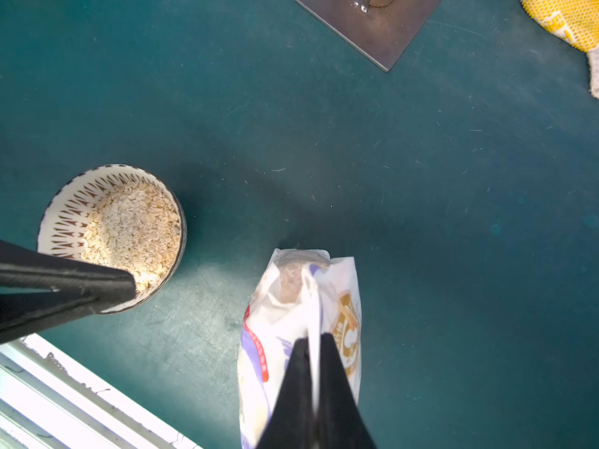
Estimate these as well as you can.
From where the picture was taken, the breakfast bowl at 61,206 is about 21cm away.
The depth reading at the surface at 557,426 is 27cm.
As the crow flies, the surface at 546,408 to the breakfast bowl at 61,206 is 51cm.
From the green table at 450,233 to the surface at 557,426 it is 22cm.
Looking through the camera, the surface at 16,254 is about 11cm away.
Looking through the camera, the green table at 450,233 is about 28cm away.
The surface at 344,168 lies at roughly 29cm from the camera.
